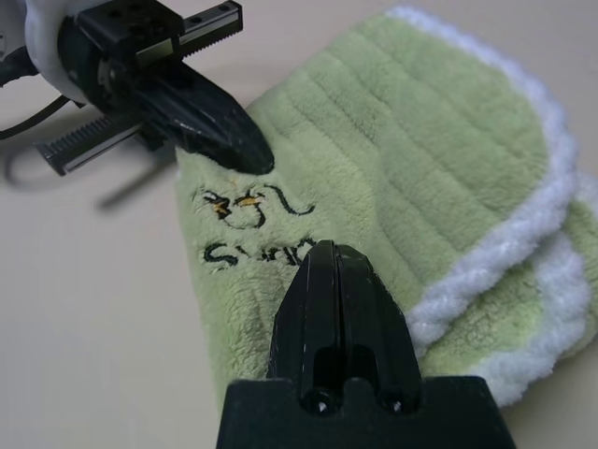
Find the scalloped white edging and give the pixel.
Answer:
[523,224]

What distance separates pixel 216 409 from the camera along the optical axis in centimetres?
11.2

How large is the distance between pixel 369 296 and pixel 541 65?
0.23 m

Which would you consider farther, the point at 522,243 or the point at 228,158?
the point at 228,158

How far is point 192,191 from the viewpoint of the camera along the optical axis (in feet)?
0.51

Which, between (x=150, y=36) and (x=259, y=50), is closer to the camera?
(x=150, y=36)

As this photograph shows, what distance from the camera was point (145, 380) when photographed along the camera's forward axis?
120 millimetres

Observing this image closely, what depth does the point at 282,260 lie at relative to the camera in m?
0.13

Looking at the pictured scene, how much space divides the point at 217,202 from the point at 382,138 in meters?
0.07

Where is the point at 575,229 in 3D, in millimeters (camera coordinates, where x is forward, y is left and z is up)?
(113, -86, -2)

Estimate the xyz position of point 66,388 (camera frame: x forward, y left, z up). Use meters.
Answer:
(0.121, 0.076, -0.054)

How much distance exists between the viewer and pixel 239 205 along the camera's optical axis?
0.488 ft

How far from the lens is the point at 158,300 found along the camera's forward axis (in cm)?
14.1

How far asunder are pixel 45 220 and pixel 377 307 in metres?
0.17

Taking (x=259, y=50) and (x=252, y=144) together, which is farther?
(x=259, y=50)

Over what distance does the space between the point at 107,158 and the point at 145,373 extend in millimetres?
136

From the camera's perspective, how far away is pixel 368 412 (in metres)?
0.06

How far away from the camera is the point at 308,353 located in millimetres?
76
